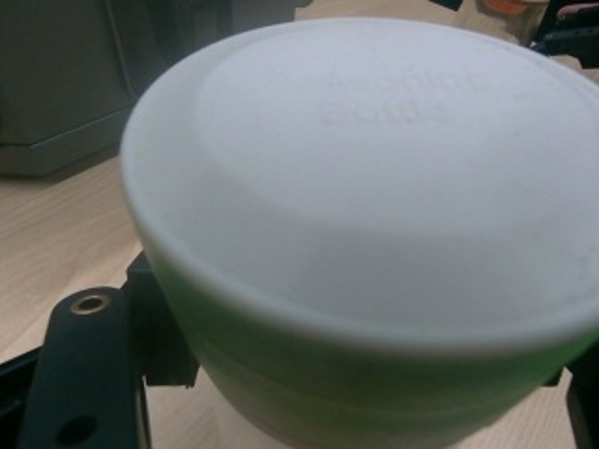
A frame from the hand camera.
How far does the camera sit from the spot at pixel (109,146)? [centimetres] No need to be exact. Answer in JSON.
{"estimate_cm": 26}
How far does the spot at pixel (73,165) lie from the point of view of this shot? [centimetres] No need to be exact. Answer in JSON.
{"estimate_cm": 24}
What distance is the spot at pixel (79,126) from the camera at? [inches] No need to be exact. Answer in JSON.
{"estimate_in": 9}
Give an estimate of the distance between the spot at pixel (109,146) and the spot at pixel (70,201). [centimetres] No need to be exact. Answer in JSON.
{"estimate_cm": 5}
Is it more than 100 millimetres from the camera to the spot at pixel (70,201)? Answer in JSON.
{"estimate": true}
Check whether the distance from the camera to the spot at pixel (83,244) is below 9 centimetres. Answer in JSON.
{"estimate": false}
